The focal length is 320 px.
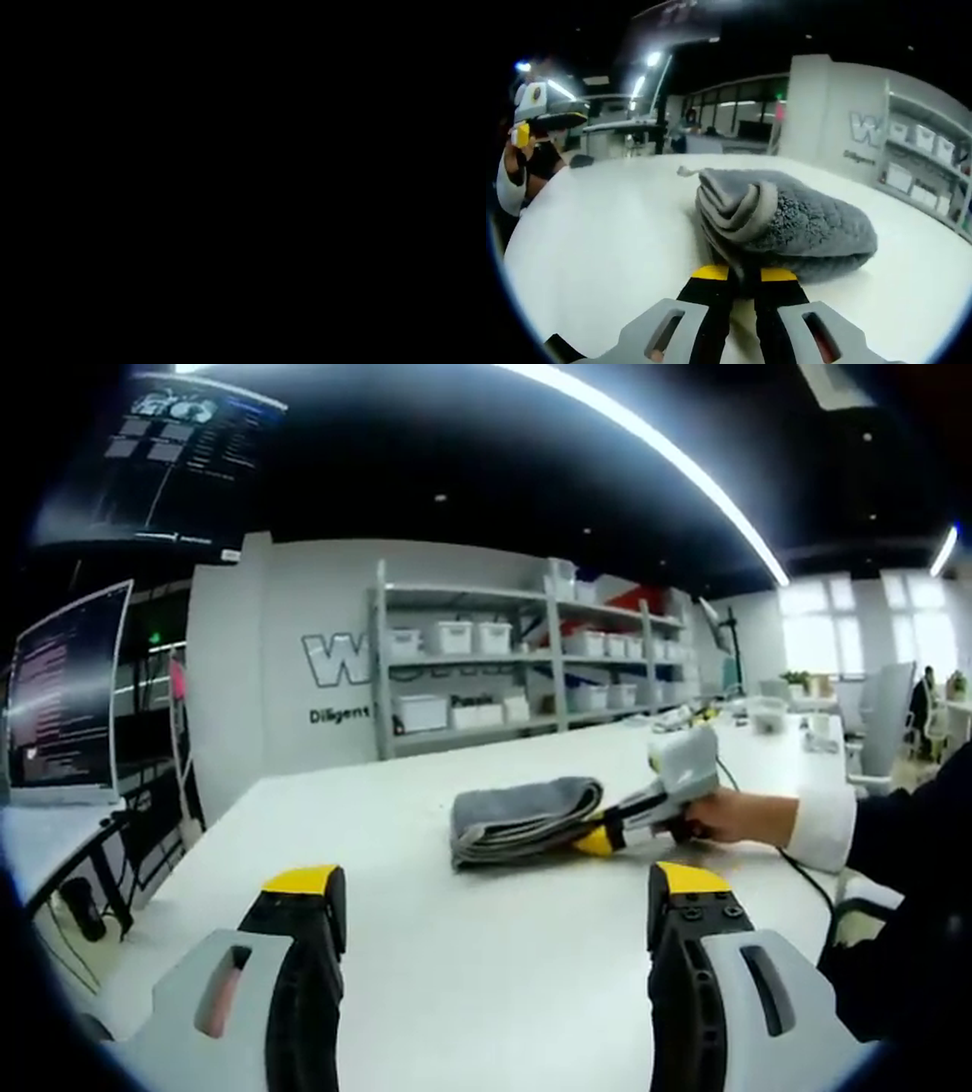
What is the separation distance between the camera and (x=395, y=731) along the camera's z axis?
2.405m

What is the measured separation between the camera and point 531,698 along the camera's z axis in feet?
10.934

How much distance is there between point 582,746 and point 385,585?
6.443 feet

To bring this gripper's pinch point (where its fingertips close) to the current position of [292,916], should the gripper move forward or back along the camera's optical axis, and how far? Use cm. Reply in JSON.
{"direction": "back", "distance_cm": 5.8}

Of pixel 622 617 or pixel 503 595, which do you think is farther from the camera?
pixel 622 617

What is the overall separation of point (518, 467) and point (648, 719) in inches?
98.25

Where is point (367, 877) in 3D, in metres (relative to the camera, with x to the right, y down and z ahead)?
(-0.153, 0.185, 0.347)

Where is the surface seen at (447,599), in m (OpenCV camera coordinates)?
(-0.390, -1.098, 2.622)

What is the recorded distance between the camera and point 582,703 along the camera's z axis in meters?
3.322

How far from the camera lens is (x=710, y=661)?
468.0cm

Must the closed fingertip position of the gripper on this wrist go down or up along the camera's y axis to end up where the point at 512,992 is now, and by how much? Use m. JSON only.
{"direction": "down", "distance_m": 0.137}

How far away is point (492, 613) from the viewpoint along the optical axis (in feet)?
10.493

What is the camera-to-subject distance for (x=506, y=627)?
8.305 feet

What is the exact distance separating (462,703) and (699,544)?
4124 mm

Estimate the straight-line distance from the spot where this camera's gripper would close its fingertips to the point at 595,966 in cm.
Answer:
16.5

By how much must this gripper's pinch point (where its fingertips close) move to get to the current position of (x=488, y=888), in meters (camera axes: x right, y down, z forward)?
(-0.002, 0.124, 0.195)

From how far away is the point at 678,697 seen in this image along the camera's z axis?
4216mm

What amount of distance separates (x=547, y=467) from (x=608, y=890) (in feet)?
10.727

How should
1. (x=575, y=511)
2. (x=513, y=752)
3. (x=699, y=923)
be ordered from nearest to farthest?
(x=699, y=923), (x=513, y=752), (x=575, y=511)

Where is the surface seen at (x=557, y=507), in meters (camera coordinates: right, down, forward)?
(0.723, -2.424, 2.913)

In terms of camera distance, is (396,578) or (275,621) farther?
(396,578)

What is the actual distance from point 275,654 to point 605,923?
288.4 cm

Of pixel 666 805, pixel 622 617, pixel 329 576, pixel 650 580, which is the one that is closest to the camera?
pixel 666 805

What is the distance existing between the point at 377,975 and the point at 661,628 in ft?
16.928

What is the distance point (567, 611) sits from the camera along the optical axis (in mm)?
3243

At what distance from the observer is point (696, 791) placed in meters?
0.291
